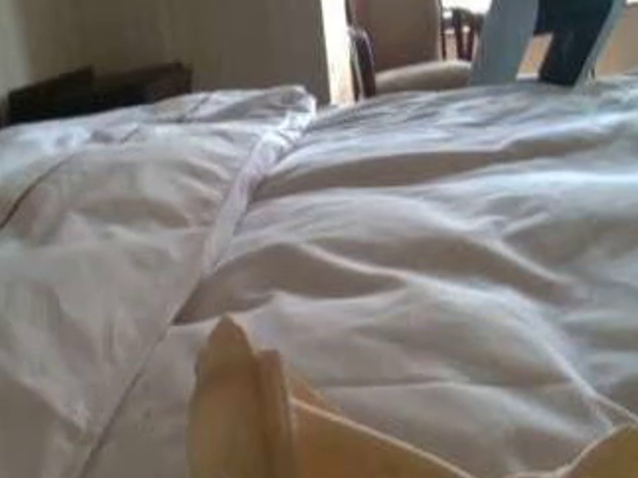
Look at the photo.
Give an estimate of the distance between the surface at <64, 85> and the surface at <366, 226>.
[A] 236.5 cm
[B] 119.0 cm
-> A
Along the viewing direction, how far away is the surface at <176, 340>?
[A] 24.7 cm
[B] 114.4 cm
[C] 41.2 cm
[D] 68.6 cm
-> C
Distance of the surface at <178, 46> from the lens?
[A] 298.3 cm
[B] 532.1 cm
[C] 949.2 cm
-> A
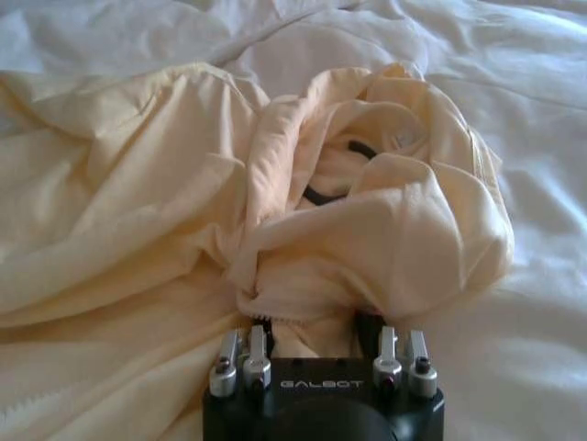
Give an estimate of the distance between the surface at <142, 266> and the surface at <142, 174>.
[A] 5.3 cm
[B] 8.7 cm
-> B
Along the viewing direction, how far away is the surface at <382, 299>?
[A] 62.2 cm
[B] 33.0 cm
[C] 17.5 cm
[D] 9.3 cm
-> C
Distance of the surface at <144, 365> from the lens?
[A] 3.1 cm
[B] 5.5 cm
[C] 9.8 cm
[D] 17.3 cm
-> D
